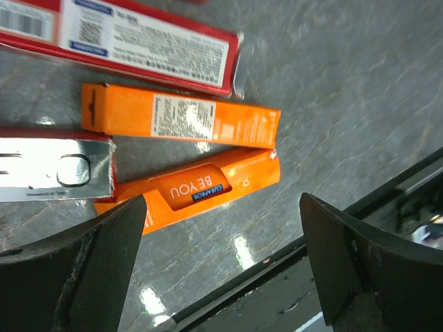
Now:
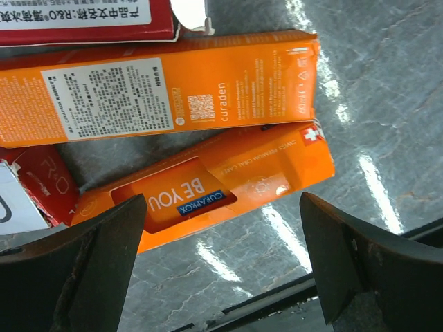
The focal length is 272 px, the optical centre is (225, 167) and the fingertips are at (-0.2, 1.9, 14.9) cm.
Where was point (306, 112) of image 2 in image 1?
[271, 143]
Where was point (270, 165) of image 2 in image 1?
[252, 170]
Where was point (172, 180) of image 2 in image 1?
[191, 176]
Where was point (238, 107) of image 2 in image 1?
[244, 135]
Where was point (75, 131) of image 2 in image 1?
[157, 131]
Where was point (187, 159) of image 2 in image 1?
[204, 163]
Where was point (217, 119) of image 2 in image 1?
[233, 139]
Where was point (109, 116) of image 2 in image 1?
[180, 126]
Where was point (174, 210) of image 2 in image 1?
[189, 197]
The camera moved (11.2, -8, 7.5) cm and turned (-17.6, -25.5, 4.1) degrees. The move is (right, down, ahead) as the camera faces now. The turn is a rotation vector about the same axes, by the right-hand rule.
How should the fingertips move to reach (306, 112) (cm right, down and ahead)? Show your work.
Match in image 1: (271, 143)
Lens distortion: small
Without the rotation = (271, 143) rotated by (17.6, 25.5, -4.1) degrees = (423, 27)
Parallax in x = 423 - 306 = 117 px
Pixels from centre = 423 - 225 = 198 px
Depth = (focal length * move right - pixels from centre * move ahead) / parallax = (272 * 11.2 - 198 * 7.5) / 117 = (3046.4 - 1485) / 117 = 1561.4 / 117 = 13.3 cm
Right of the camera = (x - centre x) * depth / focal length = (306 - 225) * 13.3 / 272 = 4.0 cm
Down from the camera = (y - centre y) * depth / focal length = (112 - 167) * 13.3 / 272 = -2.7 cm
From the fingertips = (right, down, depth) - fingertips = (4.0, -2.7, 13.3) - (-0.2, 1.9, 14.9) = (4.2, -4.6, -1.6) cm
If I closed now, would that point be between the fingertips? no
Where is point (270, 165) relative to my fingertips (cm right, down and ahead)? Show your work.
Match in image 1: (252, 170)
Lens distortion: small
Without the rotation = (252, 170) rotated by (17.6, 25.5, -4.1) degrees = (393, 68)
Parallax in x = 393 - 270 = 123 px
Pixels from centre = 393 - 225 = 168 px
Depth = (focal length * move right - pixels from centre * move ahead) / parallax = (272 * 11.2 - 168 * 7.5) / 123 = (3046.4 - 1260) / 123 = 1786.4 / 123 = 14.5 cm
Right of the camera = (x - centre x) * depth / focal length = (270 - 225) * 14.5 / 272 = 2.4 cm
Down from the camera = (y - centre y) * depth / focal length = (165 - 167) * 14.5 / 272 = -0.1 cm
From the fingertips = (right, down, depth) - fingertips = (2.4, -0.1, 14.5) - (-0.2, 1.9, 14.9) = (2.6, -2.0, -0.4) cm
If I closed now, would that point be between the fingertips? maybe
